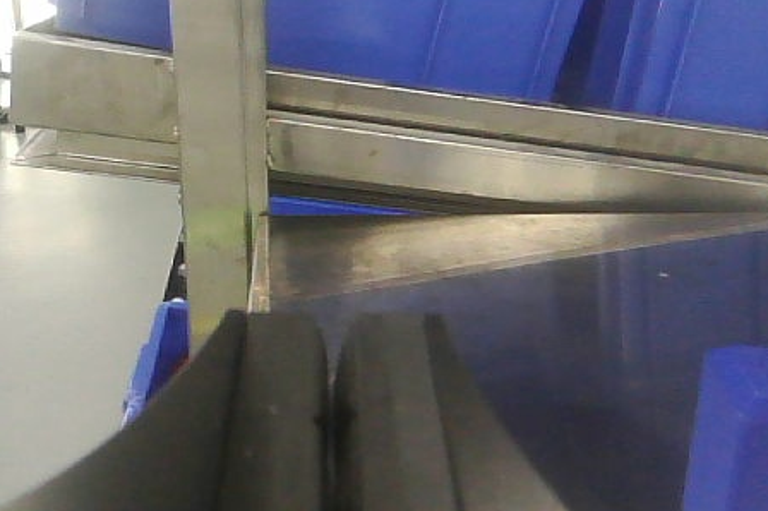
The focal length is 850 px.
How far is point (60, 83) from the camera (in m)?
0.629
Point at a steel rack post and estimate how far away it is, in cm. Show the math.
Position in the image: (211, 57)
Opposite edges: (175, 78), (266, 75)
Span in pixels = sqrt((266 - 175)^2 + (78 - 75)^2) = 91 px
Actual span: about 6.2 cm
Distance = focal length * actual span / span in pixels = 850 * 6.2 / 91 = 57.9 cm
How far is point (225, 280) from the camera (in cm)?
62.5
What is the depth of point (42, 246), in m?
2.361
